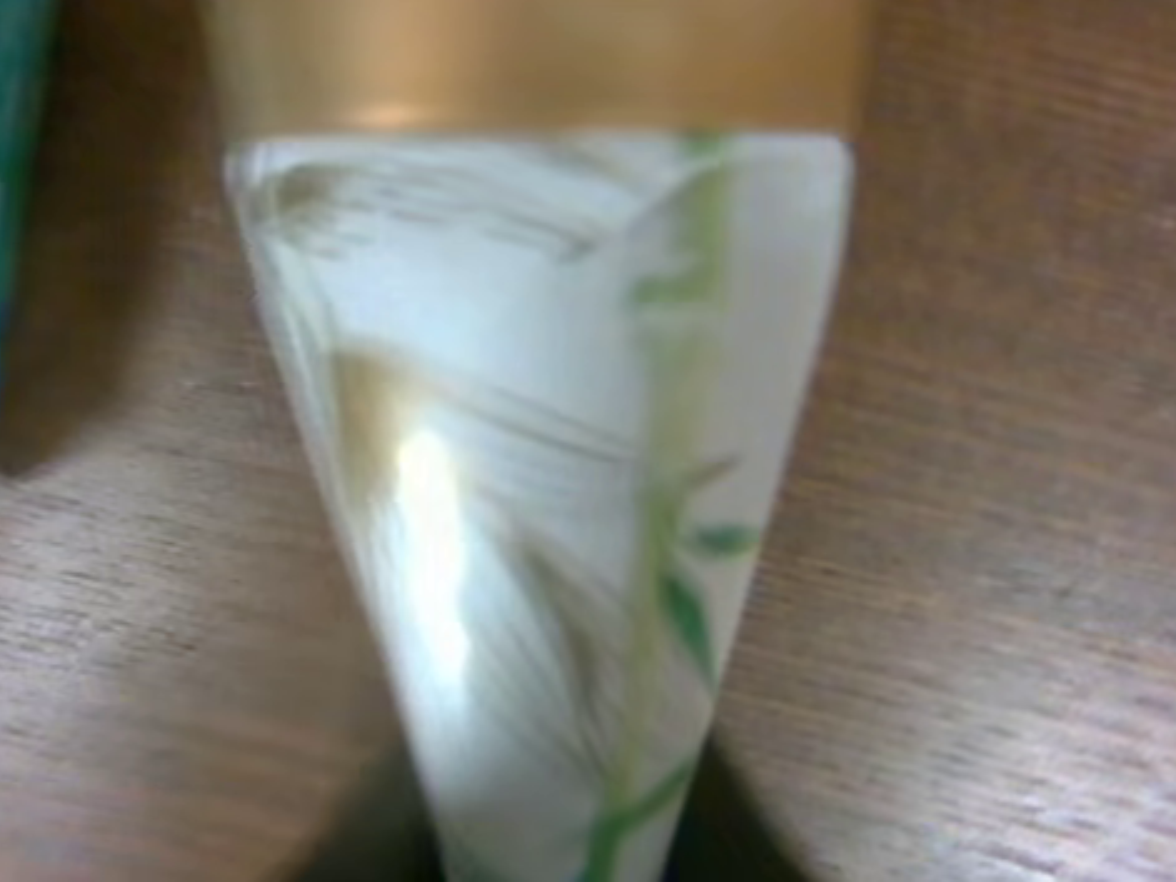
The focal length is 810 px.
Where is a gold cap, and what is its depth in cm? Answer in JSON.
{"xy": [345, 56], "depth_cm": 8.5}
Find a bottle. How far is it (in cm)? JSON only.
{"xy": [540, 158], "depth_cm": 7.7}
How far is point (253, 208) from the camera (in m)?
0.098
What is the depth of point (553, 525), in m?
0.073
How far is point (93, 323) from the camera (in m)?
0.111
